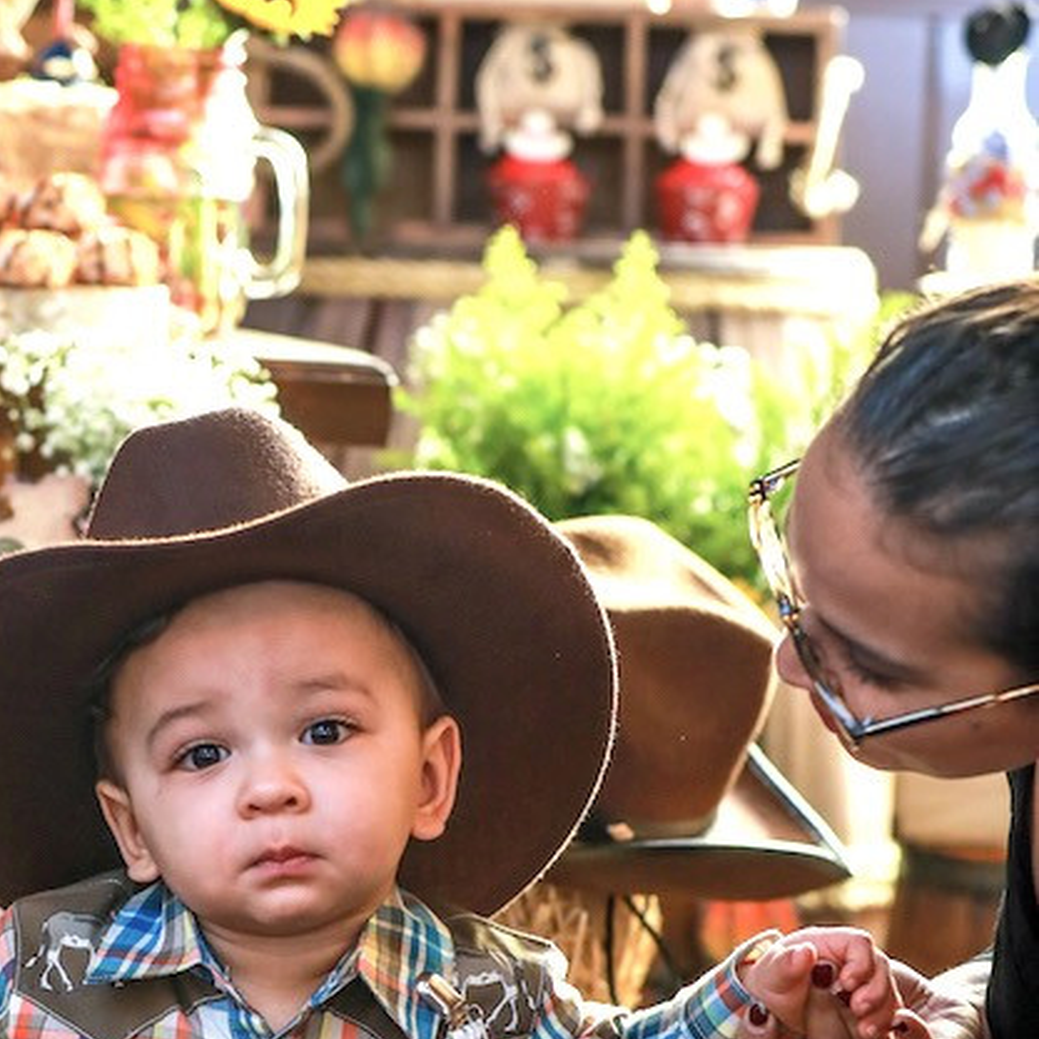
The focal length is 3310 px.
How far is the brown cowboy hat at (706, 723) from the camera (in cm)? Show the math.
Edge pixels: (644, 520), (644, 896)
Physical size ≈ 25.6 cm
Apparent size = 896 - 520 = 376 px
Distance from the camera = focal length · physical size / apparent size = 3310 · 25.6 / 376 = 225.4 cm
